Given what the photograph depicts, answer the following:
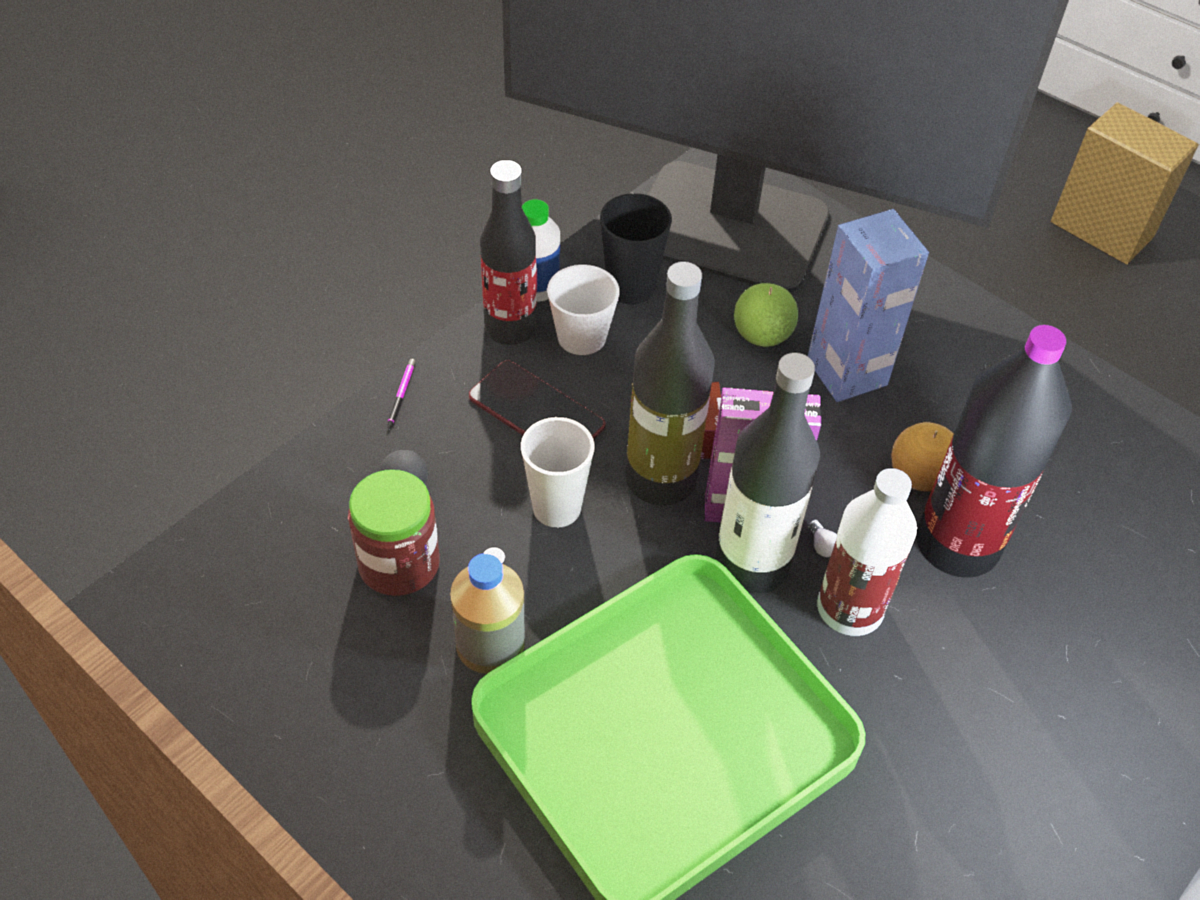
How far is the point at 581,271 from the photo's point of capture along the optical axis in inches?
59.63

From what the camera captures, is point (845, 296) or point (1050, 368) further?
point (845, 296)

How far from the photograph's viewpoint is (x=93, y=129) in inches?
112.44

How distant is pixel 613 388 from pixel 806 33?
0.428 metres

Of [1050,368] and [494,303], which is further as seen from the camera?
[494,303]

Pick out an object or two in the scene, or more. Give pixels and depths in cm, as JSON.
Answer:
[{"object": "cup", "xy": [634, 257], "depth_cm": 150.8}, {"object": "bottle", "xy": [487, 614], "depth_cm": 120.7}]

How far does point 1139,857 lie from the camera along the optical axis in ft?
3.920

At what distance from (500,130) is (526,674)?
185.3cm

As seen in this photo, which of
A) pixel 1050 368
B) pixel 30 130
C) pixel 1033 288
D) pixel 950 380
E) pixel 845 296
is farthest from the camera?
pixel 30 130

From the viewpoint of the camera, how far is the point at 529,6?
1.520m

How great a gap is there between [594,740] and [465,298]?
1484 mm

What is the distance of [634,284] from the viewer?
155.0 cm

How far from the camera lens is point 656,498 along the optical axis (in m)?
1.400

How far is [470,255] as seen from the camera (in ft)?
8.744

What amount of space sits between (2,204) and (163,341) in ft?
1.732

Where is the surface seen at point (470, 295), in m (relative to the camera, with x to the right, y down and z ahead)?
(-0.249, -0.297, 2.599)

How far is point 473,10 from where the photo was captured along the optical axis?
3.154 metres

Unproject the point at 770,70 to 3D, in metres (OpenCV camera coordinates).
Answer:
(0.185, -0.412, 1.467)
